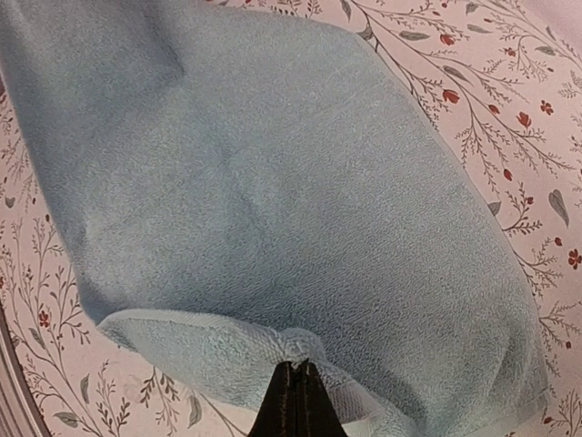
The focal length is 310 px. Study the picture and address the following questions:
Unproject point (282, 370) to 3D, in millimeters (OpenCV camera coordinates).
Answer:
(-3, 46, 84)

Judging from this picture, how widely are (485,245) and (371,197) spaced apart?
0.296 ft

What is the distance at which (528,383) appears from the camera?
0.156 metres

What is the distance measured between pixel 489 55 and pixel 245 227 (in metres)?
0.280

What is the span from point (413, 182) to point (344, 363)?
0.432 ft

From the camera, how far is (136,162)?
0.235 meters

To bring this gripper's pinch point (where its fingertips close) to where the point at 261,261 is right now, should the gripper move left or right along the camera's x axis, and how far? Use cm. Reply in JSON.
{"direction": "left", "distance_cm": 2.2}

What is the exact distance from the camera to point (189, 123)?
241mm

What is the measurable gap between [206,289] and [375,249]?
11.6cm

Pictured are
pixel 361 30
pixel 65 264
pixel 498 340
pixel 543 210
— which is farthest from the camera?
pixel 361 30

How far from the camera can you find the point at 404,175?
21.0 centimetres

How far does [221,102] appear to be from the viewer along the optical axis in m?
0.244

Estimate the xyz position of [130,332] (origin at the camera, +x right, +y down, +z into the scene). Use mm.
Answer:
(-103, 73, 169)

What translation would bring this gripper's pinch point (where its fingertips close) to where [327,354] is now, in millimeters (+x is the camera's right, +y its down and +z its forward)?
(21, 35, 90)

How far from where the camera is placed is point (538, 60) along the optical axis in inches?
8.92

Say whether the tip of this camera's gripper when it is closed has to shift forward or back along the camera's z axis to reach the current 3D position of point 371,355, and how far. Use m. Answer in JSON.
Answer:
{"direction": "forward", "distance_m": 0.087}

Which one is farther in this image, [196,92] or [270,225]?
[196,92]

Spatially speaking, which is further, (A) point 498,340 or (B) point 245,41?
(B) point 245,41

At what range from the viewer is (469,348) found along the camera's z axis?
17.2cm

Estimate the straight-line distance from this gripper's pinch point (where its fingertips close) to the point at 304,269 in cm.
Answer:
10.7

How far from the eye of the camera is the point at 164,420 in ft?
0.591

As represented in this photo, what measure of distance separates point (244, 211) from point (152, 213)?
2.95 inches

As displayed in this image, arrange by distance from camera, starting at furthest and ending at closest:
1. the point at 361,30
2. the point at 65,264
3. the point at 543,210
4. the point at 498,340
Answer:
the point at 361,30 > the point at 65,264 > the point at 543,210 > the point at 498,340

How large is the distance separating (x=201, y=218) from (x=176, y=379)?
0.113 meters

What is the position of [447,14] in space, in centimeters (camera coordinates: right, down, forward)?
(16.4, -21.4, 25.1)

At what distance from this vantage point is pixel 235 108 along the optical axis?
240 mm

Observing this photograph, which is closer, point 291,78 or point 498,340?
point 498,340
